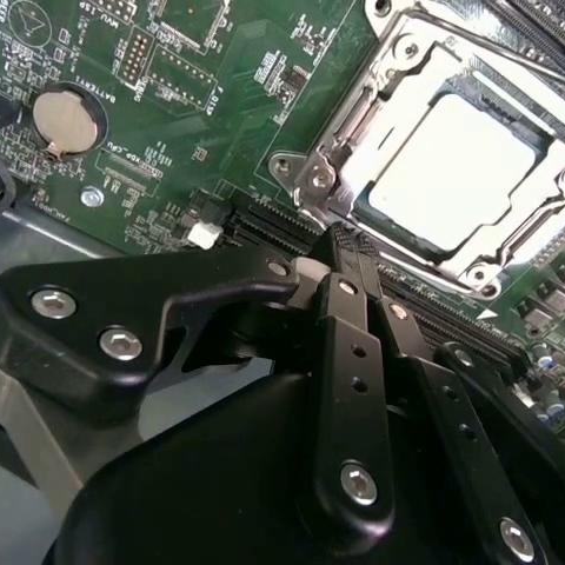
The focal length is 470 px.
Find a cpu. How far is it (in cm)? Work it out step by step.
Location: (449, 171)
Opposite edges: (414, 233), (496, 120)
Span in pixels = sqrt((496 - 414)**2 + (233 - 120)**2) = 140 px
Real span ~ 4.4 cm
Distance = focal length * real span / span in pixels = 470 * 4.4 / 140 = 14.8 cm
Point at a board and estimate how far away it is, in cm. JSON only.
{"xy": [173, 71], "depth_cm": 14.2}
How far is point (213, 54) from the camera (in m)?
0.14
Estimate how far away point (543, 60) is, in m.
0.14
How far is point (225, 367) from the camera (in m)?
0.11
